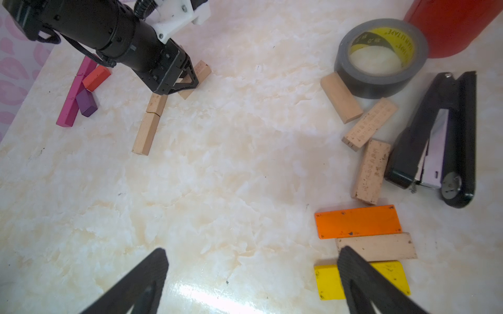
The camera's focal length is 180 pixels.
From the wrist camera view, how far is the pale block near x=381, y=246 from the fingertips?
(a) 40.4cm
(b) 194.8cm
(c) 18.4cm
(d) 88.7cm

c

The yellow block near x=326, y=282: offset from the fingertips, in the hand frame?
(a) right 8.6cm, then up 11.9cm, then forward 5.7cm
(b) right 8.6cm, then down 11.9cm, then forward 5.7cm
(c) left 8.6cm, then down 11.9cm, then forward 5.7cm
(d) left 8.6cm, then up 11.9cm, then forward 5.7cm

b

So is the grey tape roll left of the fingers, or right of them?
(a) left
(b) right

b

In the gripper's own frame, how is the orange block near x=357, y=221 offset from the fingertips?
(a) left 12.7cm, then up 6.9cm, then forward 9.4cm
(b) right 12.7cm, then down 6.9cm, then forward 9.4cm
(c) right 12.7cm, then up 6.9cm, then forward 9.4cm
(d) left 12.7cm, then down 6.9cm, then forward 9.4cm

b

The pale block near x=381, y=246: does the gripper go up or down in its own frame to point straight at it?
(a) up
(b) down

b

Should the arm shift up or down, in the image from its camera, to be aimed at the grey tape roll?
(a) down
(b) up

b

